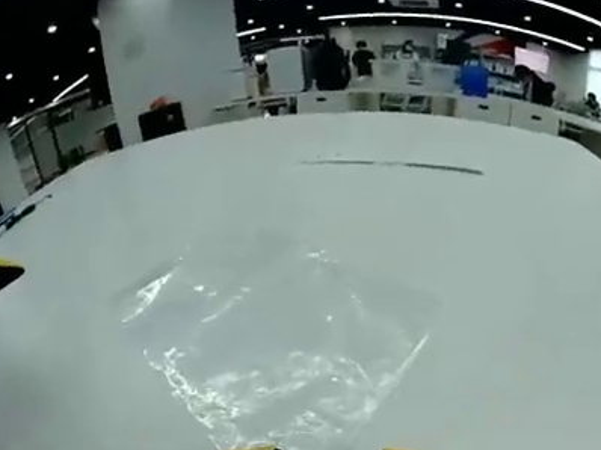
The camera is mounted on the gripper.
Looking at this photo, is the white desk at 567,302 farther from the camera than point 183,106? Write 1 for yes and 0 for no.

0

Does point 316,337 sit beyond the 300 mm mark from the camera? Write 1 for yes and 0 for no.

0

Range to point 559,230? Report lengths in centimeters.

28.3 cm.

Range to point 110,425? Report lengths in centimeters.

14.5 cm.

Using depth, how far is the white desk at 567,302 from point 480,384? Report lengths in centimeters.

12.4 cm.

